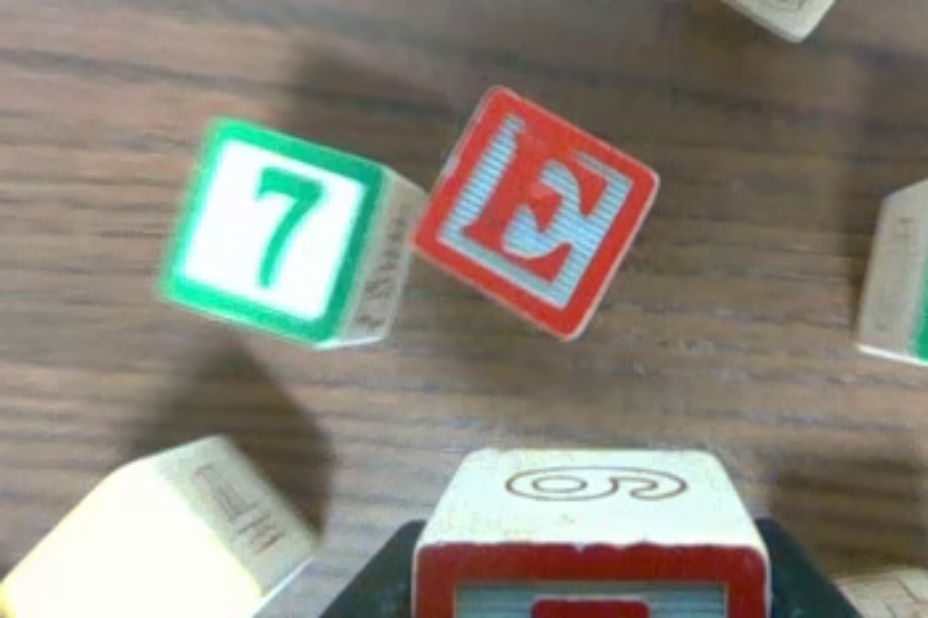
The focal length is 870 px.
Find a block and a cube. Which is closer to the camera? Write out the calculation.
Block: at (181, 545), depth ≈ 13.1 cm
Cube: at (587, 555), depth ≈ 7.3 cm
Compare the depths: 7.3 < 13.1
Closer: cube
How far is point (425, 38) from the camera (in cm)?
16.5
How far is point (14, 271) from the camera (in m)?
0.166
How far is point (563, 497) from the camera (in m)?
0.085
